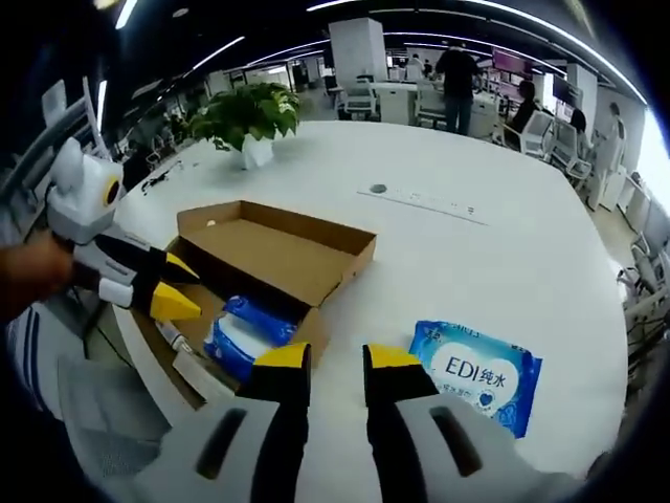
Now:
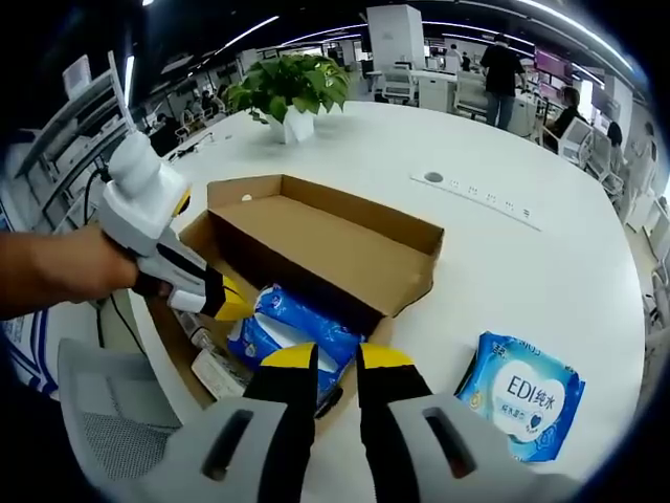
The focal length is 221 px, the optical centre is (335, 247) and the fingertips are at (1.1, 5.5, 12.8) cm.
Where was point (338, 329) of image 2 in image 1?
[289, 328]
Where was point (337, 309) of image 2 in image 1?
[285, 310]
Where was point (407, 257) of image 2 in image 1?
[342, 261]
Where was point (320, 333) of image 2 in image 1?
[276, 332]
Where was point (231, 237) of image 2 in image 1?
[200, 258]
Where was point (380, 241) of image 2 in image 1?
[319, 249]
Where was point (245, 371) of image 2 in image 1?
[218, 369]
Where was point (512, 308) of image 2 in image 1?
[451, 297]
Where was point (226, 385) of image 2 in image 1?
[208, 382]
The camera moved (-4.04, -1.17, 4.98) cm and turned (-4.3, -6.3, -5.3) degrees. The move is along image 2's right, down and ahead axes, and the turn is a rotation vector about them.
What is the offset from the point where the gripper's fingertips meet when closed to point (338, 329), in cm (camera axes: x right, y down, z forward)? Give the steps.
In image 1: (289, 328)
Lens distortion: too large to triangulate
Depth by eye ≈ 18.8 cm
Right of the camera ≈ 0.3 cm
Down from the camera ≈ 7.3 cm
Offset = (right, down, depth) - fingertips = (0.3, 7.3, 18.8) - (1.1, 5.5, 12.8) = (-0.8, 1.8, 6.0) cm
Would the fingertips close on that exact spot? no
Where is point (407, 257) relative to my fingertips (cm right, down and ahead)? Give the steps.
In image 1: (342, 261)
Lens distortion: small
With the camera's turn undone = (342, 261) rotated by (4.3, 6.3, 5.3) degrees = (366, 246)
Parallax in x = 366 - 407 = -41 px
Pixels from centre = 366 - 335 = 31 px
Depth = (focal length · move right - pixels from centre · move ahead) / parallax = (221 · (-4.04) - 31 · 4.98) / (-41) = (-892.84 - 154.38) / (-41) = -1047.22 / (-41) = 25.5 cm
Right of the camera ≈ 8.7 cm
Down from the camera ≈ 1.1 cm
Offset = (right, down, depth) - fingertips = (8.7, 1.1, 25.5) - (1.1, 5.5, 12.8) = (7.6, -4.4, 12.7) cm
Would the fingertips close on that exact spot? no
